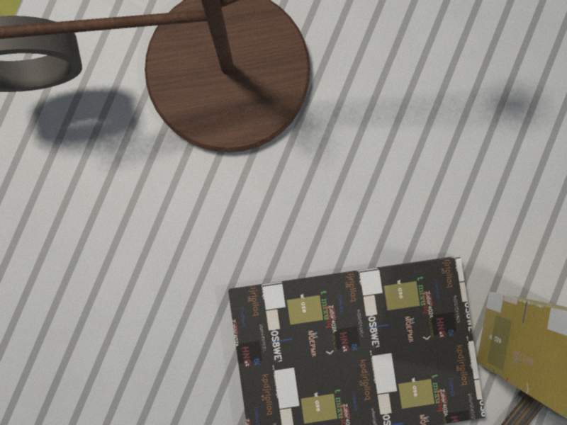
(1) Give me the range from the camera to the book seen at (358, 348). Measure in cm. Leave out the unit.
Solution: 48.7
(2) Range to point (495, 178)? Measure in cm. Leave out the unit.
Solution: 51.5
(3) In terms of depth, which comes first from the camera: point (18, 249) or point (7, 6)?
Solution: point (18, 249)
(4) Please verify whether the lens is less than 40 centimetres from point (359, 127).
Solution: No.
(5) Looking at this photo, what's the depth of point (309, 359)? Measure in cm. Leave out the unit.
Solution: 48.6
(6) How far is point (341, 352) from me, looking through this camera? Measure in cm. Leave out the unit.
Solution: 48.7
